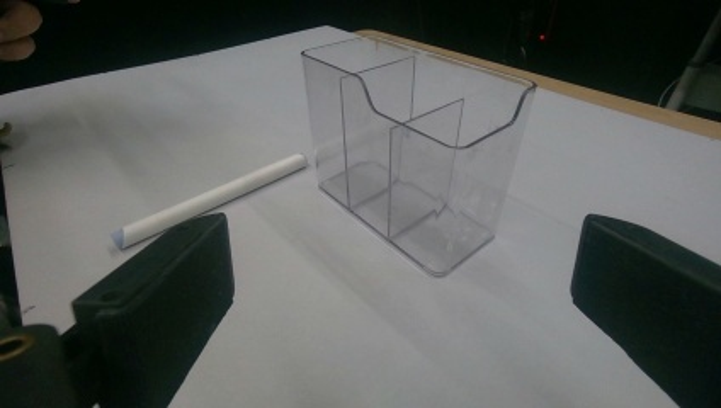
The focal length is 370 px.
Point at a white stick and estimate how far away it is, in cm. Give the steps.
Position in the image: (153, 225)
Edge pixels: (114, 242), (303, 157)
Size in pixels = √((303 - 114)² + (242 - 157)²) = 207 px
True size ≈ 14.3 cm
Distance = focal length × true size / size in pixels = 370 × 14.3 / 207 = 25.6 cm
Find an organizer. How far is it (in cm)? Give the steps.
Position in the image: (380, 89)
Edge pixels: (311, 130), (508, 185)
Size in pixels = √((508 - 311)² + (185 - 130)²) = 205 px
True size ≈ 12.8 cm
Distance = focal length × true size / size in pixels = 370 × 12.8 / 205 = 23.1 cm
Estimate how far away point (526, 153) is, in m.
0.318
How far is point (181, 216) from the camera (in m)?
0.251
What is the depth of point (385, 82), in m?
0.229
